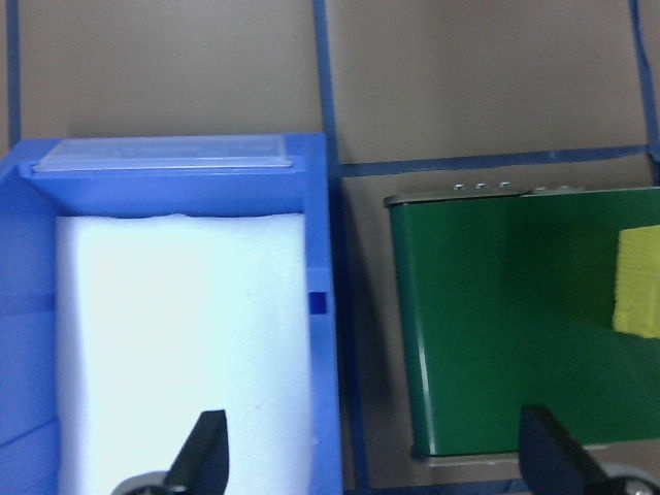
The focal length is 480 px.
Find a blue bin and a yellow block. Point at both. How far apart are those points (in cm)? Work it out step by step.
Blue bin: at (221, 175), depth: about 29.1 cm
Yellow block: at (637, 262), depth: about 27.1 cm
Gap across the image: about 24.7 cm
Depth gap = 29.1 - 27.1 = 2.0 cm
Straight-line distance = sqrt(gap across the image^2 + depth gap^2) = sqrt(24.7^2 + 2.0^2) = 24.8 cm
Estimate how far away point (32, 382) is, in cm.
30.1
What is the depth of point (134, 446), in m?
0.306
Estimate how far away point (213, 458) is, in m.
0.126
